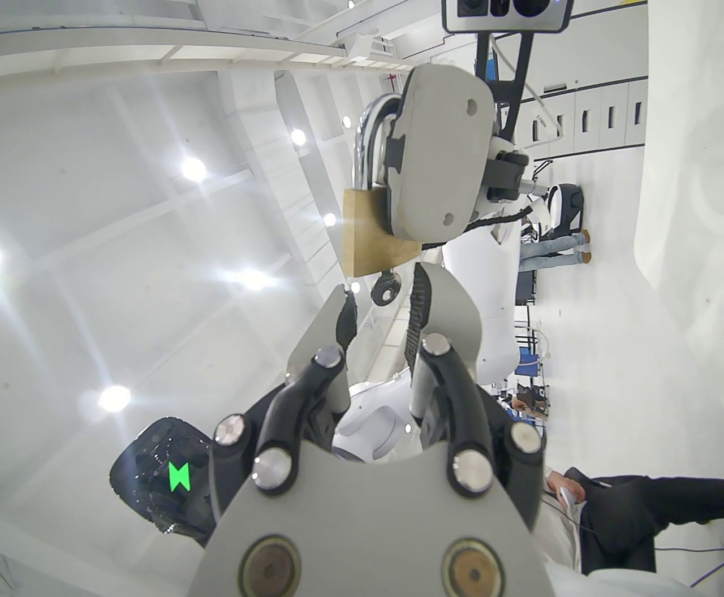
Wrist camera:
Tell me the distance between the camera and the point at <223, 116>. Round it.

Maybe 3.0 metres.

Check: the point at <223, 159> nearer than 2 metres to camera?

No.

Depth-wise, the point at <247, 217> or the point at <124, 295>: which comes first?

The point at <124, 295> is nearer the lens.

Report the depth value at the point at <378, 69>. Round it.

5.3 metres or so.

how far away is the point at <659, 250> from the camera in this shot
Round it.

Close to 0.3 metres.

Could you estimate how far the point at <313, 142> is from the camera? Round it.

4.1 metres, roughly.

Give me the direct distance from the point at <378, 69> to the point at <124, 295>. Round it.

Roughly 5.9 metres.

